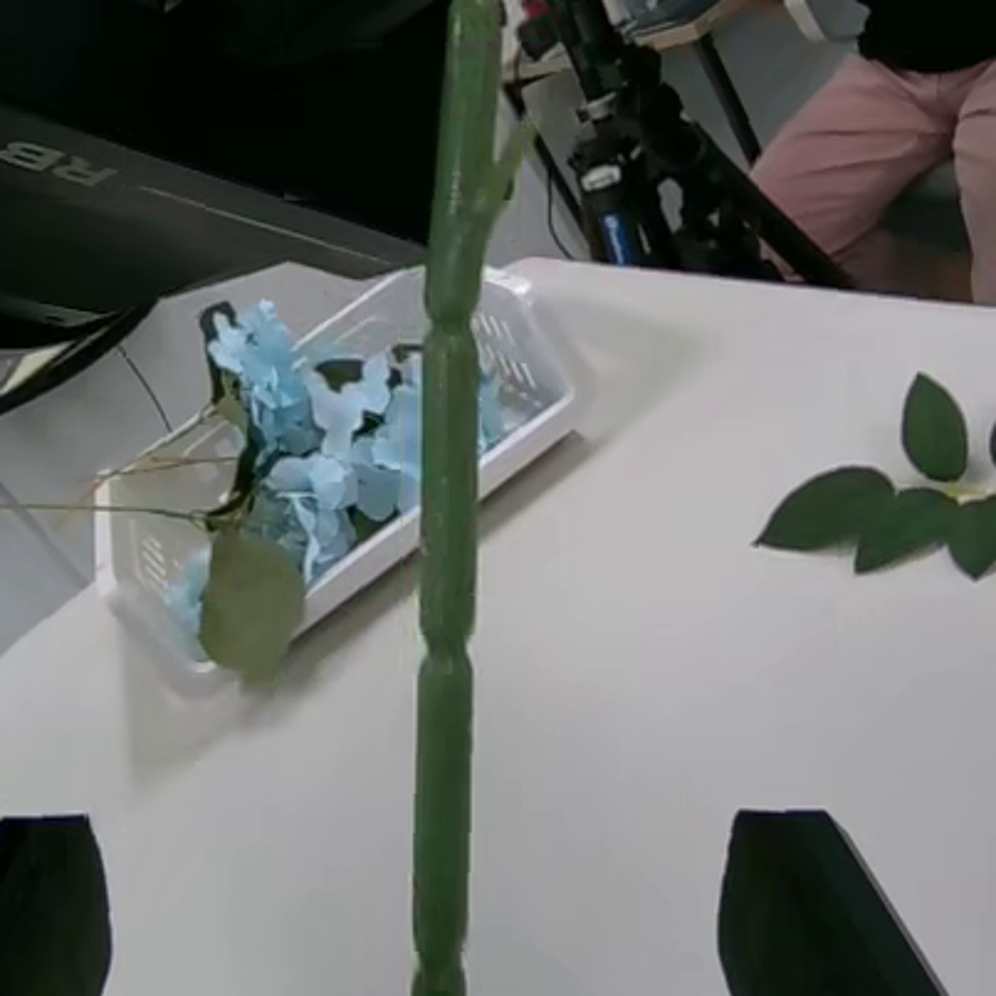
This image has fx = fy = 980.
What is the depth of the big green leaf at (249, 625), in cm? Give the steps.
Actual span ≈ 9.2 cm
Edge pixels: (240, 676), (265, 540)
Span in the image = sqrt((265 - 240)^2 + (676 - 540)^2) = 138 px
Depth = focal length * actual span / span in the image = 980 * 9.2 / 138 = 65.3 cm
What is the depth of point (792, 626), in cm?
46.5
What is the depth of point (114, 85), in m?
0.111
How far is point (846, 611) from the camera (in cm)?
45.4
